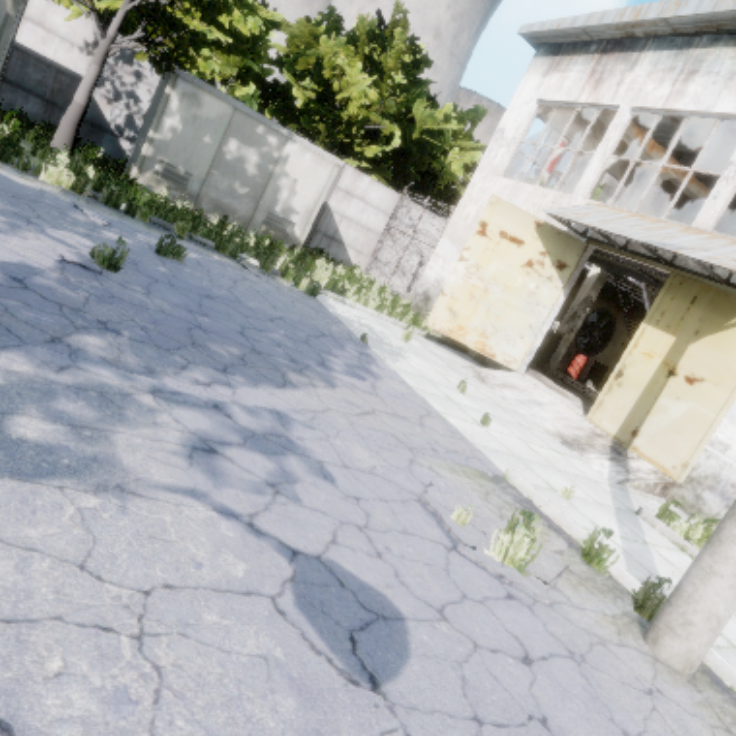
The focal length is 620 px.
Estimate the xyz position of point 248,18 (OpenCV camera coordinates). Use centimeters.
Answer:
(-300, -894, 1607)

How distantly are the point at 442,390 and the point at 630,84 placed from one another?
10.9m

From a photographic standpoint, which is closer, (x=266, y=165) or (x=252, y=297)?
(x=252, y=297)

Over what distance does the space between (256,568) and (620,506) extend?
7.72 meters

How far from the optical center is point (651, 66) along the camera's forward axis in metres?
15.9

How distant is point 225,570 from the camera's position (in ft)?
12.0

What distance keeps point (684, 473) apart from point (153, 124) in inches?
632

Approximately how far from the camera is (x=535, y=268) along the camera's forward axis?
16211mm

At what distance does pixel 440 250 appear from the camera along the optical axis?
2148cm

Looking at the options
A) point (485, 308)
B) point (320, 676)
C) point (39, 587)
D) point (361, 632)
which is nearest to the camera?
point (39, 587)

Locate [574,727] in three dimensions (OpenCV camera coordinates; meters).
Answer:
(1.29, 2.23, 3.77)

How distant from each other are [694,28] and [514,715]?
17127 millimetres

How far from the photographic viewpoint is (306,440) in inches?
242

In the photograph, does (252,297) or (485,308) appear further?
(485,308)

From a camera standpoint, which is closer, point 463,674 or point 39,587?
point 39,587

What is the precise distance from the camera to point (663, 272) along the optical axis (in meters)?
14.3

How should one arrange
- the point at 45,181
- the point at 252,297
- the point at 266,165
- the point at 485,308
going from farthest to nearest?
the point at 266,165 > the point at 485,308 > the point at 45,181 > the point at 252,297

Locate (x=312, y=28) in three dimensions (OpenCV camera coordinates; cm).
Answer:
(-199, -1263, 2323)

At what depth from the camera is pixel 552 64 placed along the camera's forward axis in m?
19.4

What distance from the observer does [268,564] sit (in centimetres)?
392

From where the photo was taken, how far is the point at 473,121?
96.5 feet

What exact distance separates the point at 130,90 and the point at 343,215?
845 cm

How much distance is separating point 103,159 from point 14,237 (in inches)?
397
